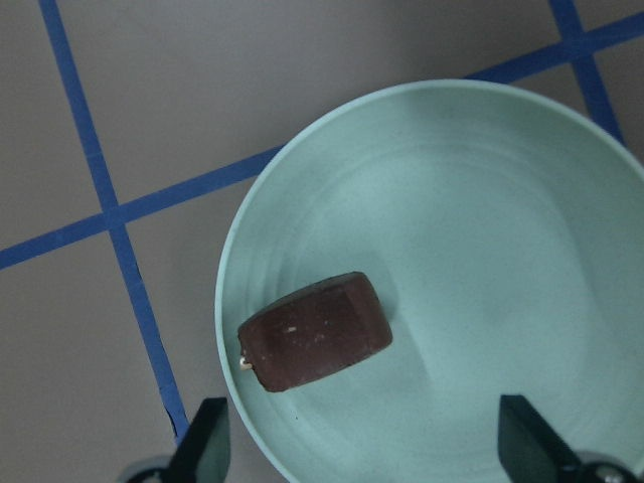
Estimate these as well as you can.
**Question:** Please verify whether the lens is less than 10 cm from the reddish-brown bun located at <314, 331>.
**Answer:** nope

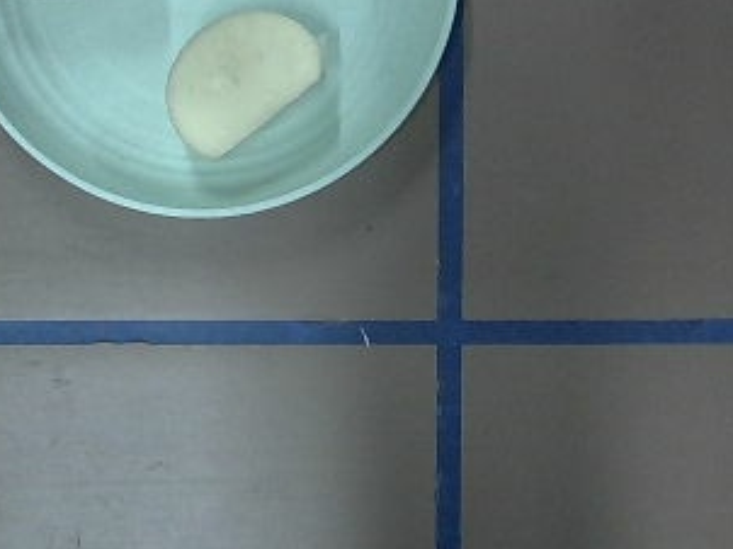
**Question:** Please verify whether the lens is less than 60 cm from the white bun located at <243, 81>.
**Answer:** yep

